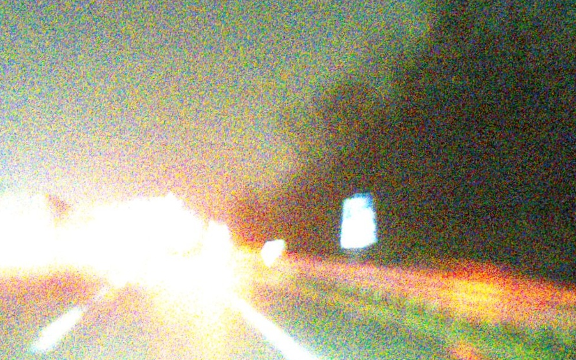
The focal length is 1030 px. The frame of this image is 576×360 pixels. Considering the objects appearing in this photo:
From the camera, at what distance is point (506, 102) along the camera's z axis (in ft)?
96.1

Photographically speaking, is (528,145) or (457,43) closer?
(528,145)

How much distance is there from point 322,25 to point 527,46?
1065 centimetres

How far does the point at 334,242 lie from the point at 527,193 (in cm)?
1068

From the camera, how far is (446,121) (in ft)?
124

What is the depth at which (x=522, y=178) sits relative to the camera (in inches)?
1116

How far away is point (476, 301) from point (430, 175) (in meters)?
19.0

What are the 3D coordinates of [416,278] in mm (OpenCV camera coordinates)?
(4629, 3414, 37739)

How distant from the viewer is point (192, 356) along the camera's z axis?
13.9m

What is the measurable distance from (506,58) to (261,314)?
37.3ft

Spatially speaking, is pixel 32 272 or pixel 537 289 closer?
pixel 537 289

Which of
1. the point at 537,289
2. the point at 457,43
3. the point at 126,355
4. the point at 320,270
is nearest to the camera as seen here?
the point at 126,355

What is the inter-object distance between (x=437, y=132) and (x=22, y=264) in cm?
2435

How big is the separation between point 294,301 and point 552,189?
42.9 feet

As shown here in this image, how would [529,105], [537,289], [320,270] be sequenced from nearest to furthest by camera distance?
[537,289], [529,105], [320,270]

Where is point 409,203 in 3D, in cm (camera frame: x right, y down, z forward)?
(438, 84, 3794)

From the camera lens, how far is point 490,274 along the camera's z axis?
1160 inches

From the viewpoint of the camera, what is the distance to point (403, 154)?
38.0 m

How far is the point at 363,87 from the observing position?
37933 mm

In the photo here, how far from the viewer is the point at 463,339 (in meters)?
17.5

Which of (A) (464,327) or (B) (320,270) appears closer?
(A) (464,327)

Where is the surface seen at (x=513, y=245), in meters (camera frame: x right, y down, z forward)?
(6.13, 1.73, 28.89)

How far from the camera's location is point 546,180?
87.0ft
